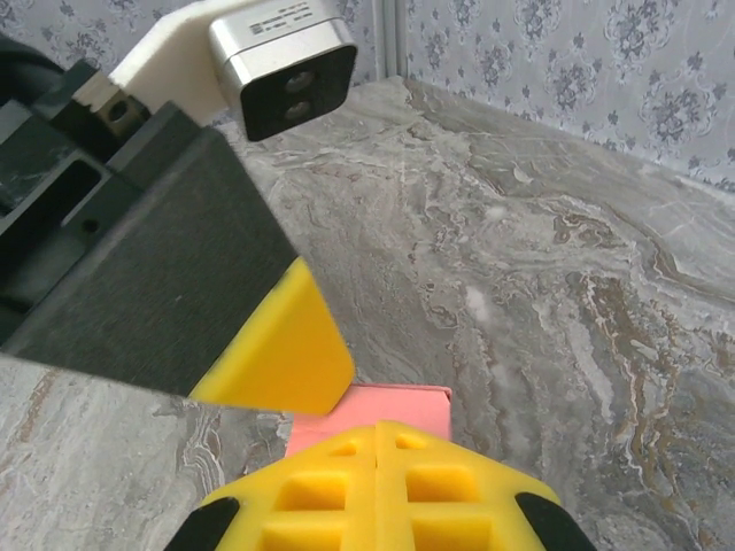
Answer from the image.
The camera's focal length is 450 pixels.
- Estimate the real-world distance between pixel column 227, row 387 and pixel column 159, row 338. Measure in millimetres. Tell me briefly.
- Close to 16 mm.
- Where along the depth axis is pixel column 620, row 18, counting from the camera? Measure in millimetres. Tell me briefly.
- About 419 mm.
- Does pixel column 663, row 416 lie beyond 550 mm of the camera? True or false?
- false
- depth of pixel column 519, row 199
Measure in millimetres. Tell me briefly.
- 382 mm or so.
- Pixel column 159, row 338 — depth? Measure in millimetres. Tell me briefly.
- Its depth is about 85 mm.
